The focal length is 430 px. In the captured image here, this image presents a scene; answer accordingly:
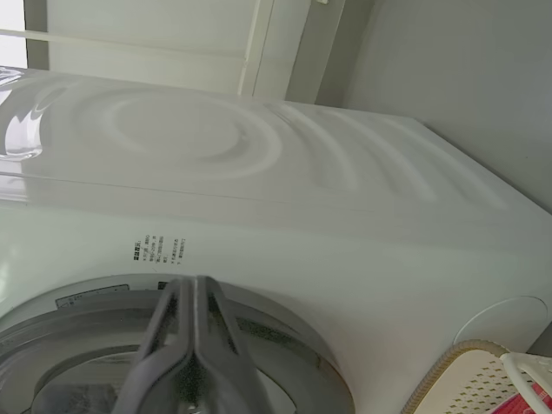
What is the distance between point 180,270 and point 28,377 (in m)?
0.220

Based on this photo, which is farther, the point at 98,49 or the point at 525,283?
the point at 98,49

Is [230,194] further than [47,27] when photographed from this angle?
No

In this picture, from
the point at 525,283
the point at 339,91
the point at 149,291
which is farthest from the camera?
the point at 339,91

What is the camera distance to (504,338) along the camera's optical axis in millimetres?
536

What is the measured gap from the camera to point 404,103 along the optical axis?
94.7cm

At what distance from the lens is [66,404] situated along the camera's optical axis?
489mm

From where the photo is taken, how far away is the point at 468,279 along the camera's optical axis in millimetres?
477

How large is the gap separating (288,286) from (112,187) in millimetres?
198

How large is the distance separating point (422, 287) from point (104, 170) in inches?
13.56

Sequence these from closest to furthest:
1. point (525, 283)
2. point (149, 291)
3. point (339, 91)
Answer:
point (149, 291) → point (525, 283) → point (339, 91)

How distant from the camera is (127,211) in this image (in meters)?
0.359

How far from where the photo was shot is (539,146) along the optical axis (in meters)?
0.635

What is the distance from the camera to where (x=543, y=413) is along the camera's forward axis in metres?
0.379

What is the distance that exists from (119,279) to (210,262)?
8.9 cm

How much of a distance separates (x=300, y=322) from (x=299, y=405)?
0.115m

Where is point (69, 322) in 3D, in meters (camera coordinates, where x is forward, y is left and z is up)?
(0.358, 0.189, -0.105)

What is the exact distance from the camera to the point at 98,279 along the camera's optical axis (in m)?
0.379

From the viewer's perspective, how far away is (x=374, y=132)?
0.750 m

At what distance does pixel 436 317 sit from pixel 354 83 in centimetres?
80.0

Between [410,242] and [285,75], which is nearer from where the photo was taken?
[410,242]

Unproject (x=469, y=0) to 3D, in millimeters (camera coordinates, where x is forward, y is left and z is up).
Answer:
(800, -303, 330)

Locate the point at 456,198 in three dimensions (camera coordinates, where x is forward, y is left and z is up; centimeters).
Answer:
(56.1, -20.6, 0.8)
